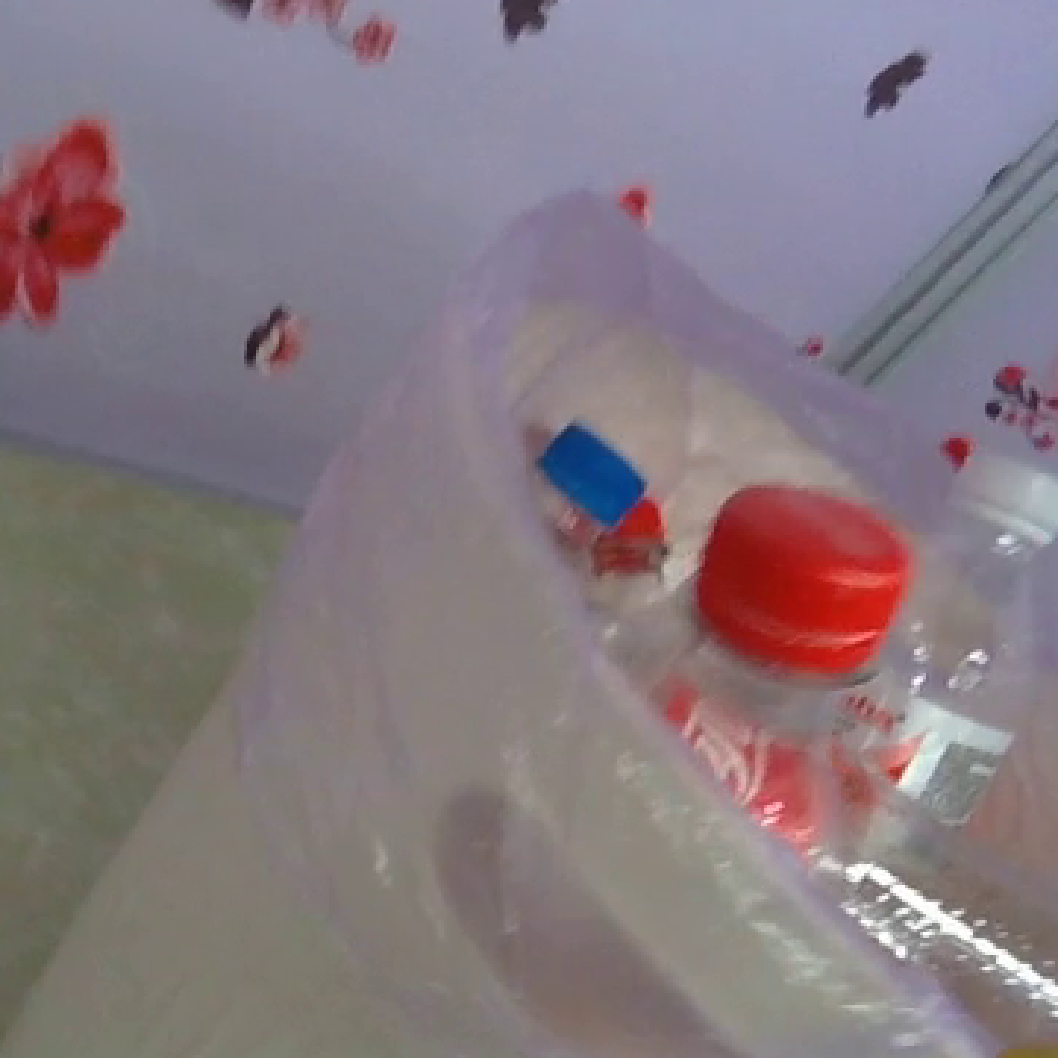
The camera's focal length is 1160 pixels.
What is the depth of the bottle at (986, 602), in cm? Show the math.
Actual size ≈ 10.5 cm
Edges: (916, 798), (1034, 472)
Size in pixels = √((1034 - 916)² + (798 - 472)²) = 347 px
Depth = focal length · actual size / size in pixels = 1160 · 10.5 / 347 = 35.1 cm
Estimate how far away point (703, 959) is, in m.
0.172
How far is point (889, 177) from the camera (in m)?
0.768
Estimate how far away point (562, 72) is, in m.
0.623
